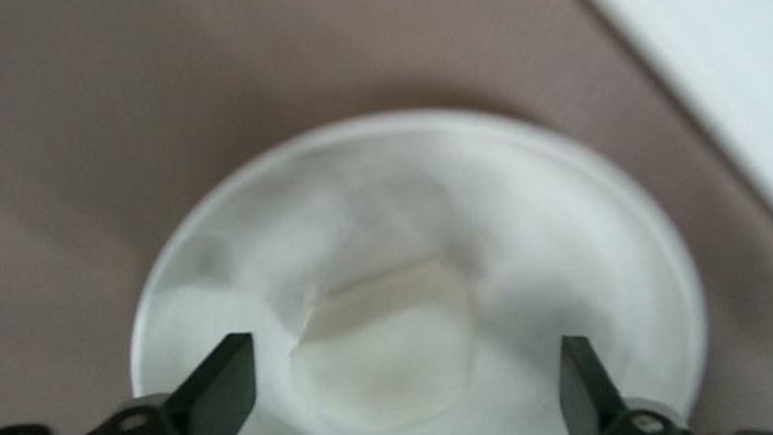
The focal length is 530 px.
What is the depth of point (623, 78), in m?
0.177
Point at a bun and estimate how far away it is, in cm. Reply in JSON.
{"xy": [387, 345], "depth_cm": 17.6}
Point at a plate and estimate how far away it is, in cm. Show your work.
Pixel: (547, 232)
Endpoints: (141, 300), (702, 300)
Apparent span = 702 − 141 = 561 px
Real span ≈ 19.5 cm
Distance = focal length × real span ÷ apparent span = 530 × 19.5 ÷ 561 = 18.4 cm
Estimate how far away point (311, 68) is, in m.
0.170
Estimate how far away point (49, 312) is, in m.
0.191
